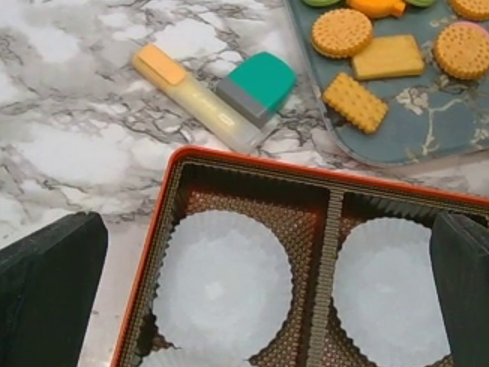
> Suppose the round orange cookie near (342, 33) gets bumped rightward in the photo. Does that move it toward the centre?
no
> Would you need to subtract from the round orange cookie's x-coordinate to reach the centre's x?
yes
